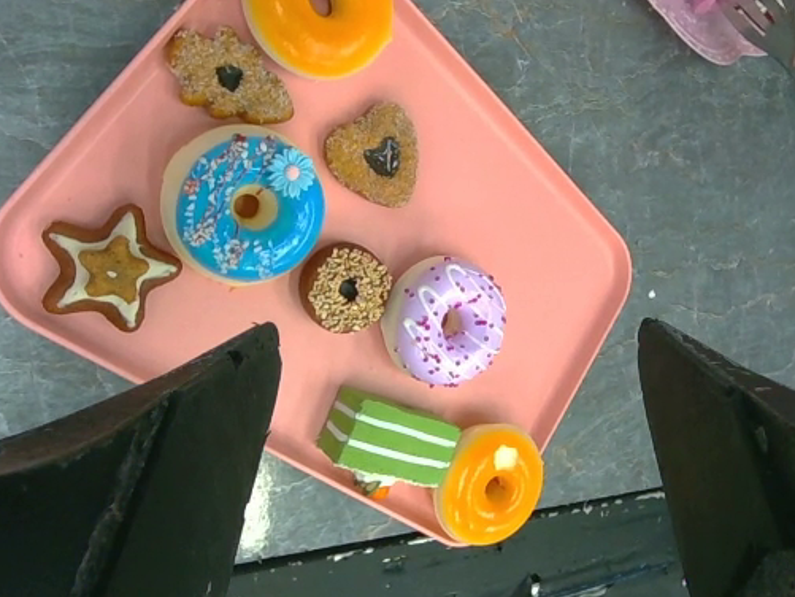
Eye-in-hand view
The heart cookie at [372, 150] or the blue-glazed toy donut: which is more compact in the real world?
The heart cookie
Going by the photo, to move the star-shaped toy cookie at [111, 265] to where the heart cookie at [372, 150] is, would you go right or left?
Right
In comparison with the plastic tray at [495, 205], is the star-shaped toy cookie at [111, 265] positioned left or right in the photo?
Left
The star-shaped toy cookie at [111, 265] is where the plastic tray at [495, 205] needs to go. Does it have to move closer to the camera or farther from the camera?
Closer
